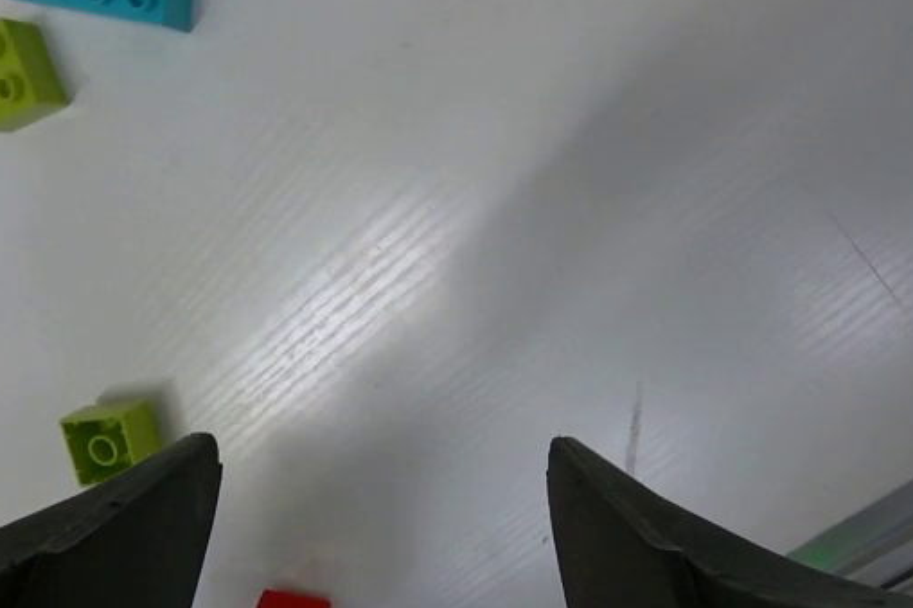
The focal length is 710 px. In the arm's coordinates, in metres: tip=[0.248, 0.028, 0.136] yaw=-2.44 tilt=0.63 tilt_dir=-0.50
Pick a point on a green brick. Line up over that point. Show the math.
Green brick: at (2, 71)
Spot straight below the gripper: (479, 320)
Error right in the picture: about -0.176 m
Error up in the picture: about 0.090 m
Picture right, in the arm's axes = (cos(yaw), sin(yaw)) = (cos(-2.44), sin(-2.44)) = (-0.764, -0.645)
Picture up, in the arm's axes = (-sin(yaw), cos(yaw)) = (0.645, -0.764)
Move = error right * picture right + error up * picture up = -0.176 * (-0.764, -0.645) + 0.090 * (0.645, -0.764) = (0.193, 0.045) m
Target = tip + move = (0.248, 0.028) + (0.193, 0.045) = (0.441, 0.073) m
Distance to move = sqrt(0.193^2 + 0.045^2) = 0.198 m
Lined up already (within 0.02 m)? 0.198 >= 0.02, so no
